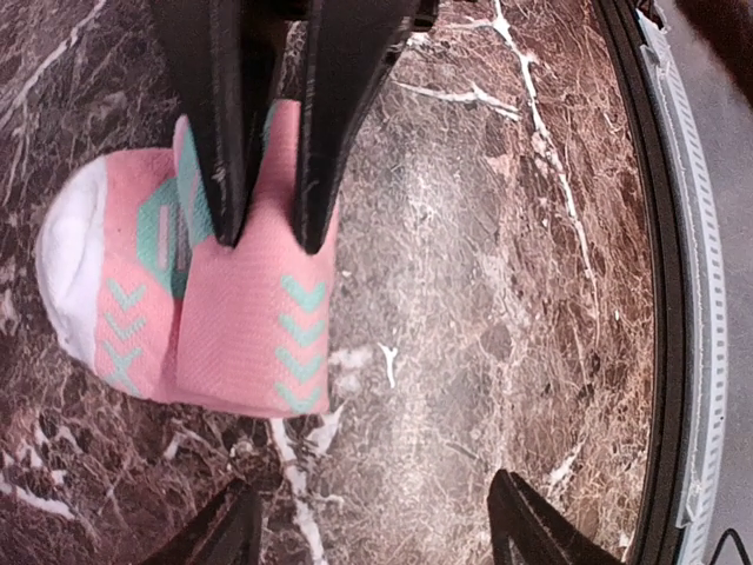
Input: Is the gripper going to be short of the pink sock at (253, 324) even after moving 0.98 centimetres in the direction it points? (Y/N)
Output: Y
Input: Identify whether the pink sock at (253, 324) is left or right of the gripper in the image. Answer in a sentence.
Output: With the gripper as reference, the pink sock at (253, 324) sits to the left.
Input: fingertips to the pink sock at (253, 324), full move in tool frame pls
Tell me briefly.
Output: Shift 3.0 centimetres left, 3.9 centimetres up and 2.1 centimetres forward.
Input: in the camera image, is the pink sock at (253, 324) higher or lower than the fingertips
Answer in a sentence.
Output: The pink sock at (253, 324) is higher in the camera image.
